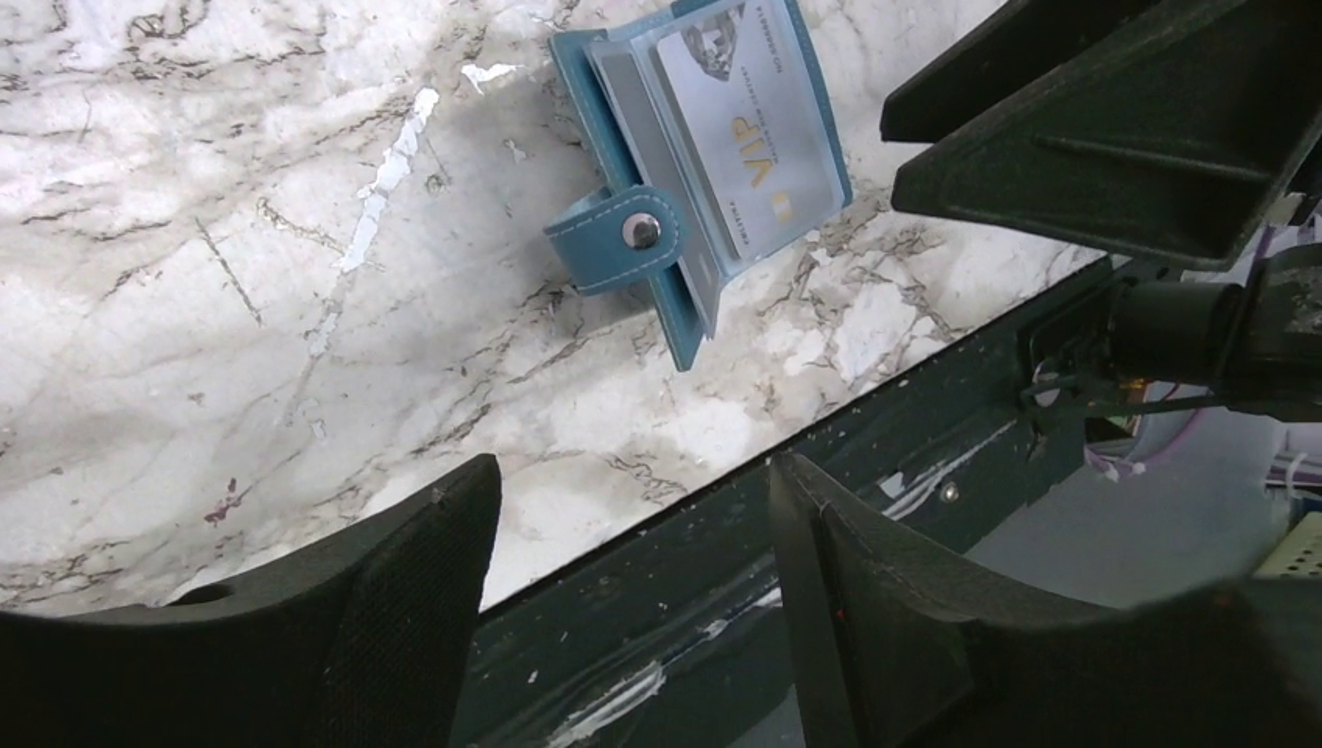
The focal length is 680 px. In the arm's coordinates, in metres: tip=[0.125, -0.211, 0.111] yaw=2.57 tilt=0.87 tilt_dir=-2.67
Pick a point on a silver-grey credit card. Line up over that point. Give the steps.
Silver-grey credit card: at (613, 55)
Where the gripper would land: (490, 397)
Error right in the image ~ 0.034 m
Error up in the image ~ 0.111 m
Image right, in the arm's axes = (cos(yaw), sin(yaw)) = (cos(2.57), sin(2.57)) = (-0.841, 0.541)
Image up, in the arm's axes = (-sin(yaw), cos(yaw)) = (-0.541, -0.841)
Move = error right * image right + error up * image up = 0.034 * (-0.841, 0.541) + 0.111 * (-0.541, -0.841) = (-0.089, -0.075) m
Target = tip + move = (0.125, -0.211) + (-0.089, -0.075) = (0.036, -0.286) m
Length of the move = sqrt((-0.089)**2 + (-0.075)**2) = 0.116 m
Lined up before the move (within 0.02 m)? 0.116 >= 0.02, so no
